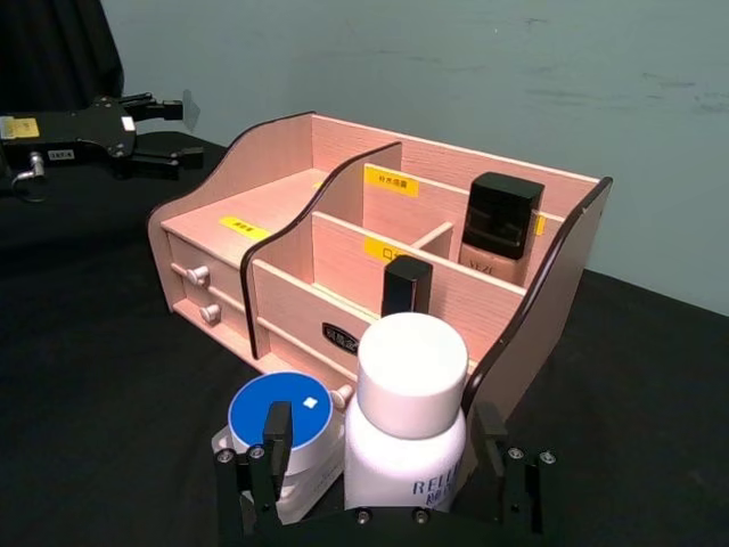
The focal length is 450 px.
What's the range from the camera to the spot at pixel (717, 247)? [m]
About 0.399 m from the camera.
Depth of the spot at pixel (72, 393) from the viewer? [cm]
Estimated at 30.7 cm.
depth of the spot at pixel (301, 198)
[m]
About 0.393 m.
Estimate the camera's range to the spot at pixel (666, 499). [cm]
About 25.0 cm from the camera.
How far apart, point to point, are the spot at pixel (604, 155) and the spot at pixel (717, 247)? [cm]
My estimate is 12.8 cm.
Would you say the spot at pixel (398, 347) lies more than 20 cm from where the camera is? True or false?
false
